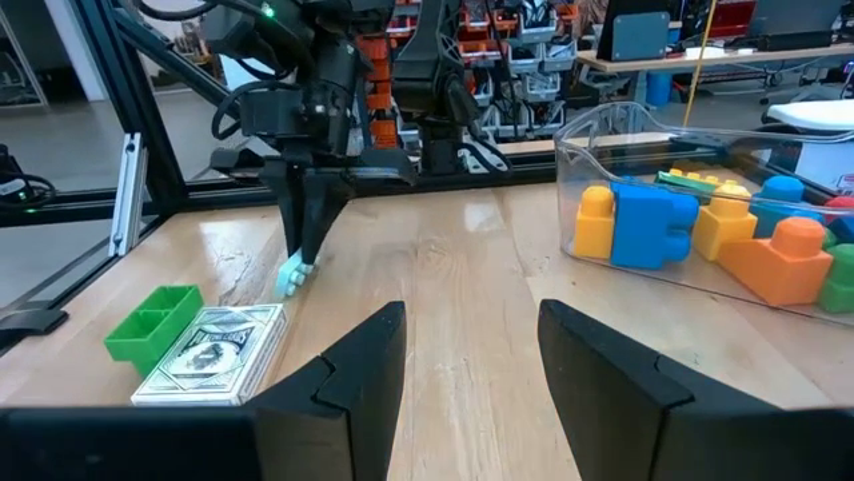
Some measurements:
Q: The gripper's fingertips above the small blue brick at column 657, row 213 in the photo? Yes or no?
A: no
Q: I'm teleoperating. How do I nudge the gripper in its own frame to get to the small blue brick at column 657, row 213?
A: right by 16.6 centimeters, down by 4.0 centimeters, forward by 22.5 centimeters
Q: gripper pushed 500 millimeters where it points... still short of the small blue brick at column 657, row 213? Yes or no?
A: no
